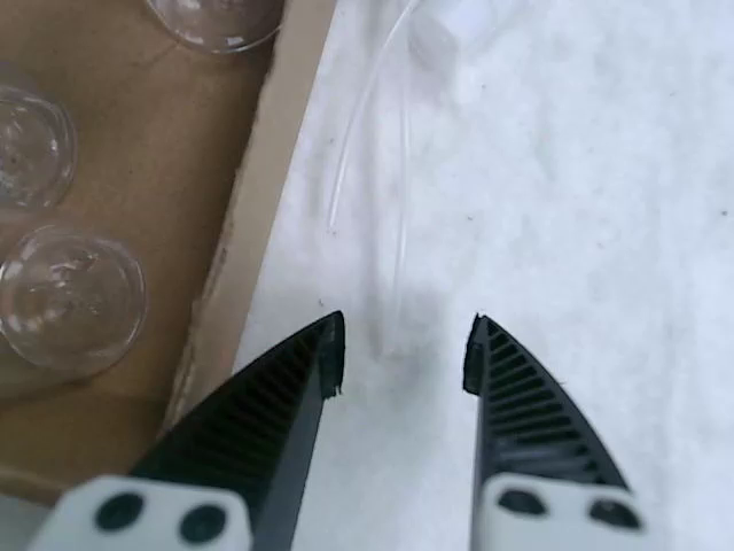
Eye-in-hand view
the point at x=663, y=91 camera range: 0.147 m
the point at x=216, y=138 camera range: 0.145 m
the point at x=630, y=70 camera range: 0.147 m
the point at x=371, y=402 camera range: 0.141 m
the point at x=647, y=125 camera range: 0.146 m
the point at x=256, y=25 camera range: 0.145 m
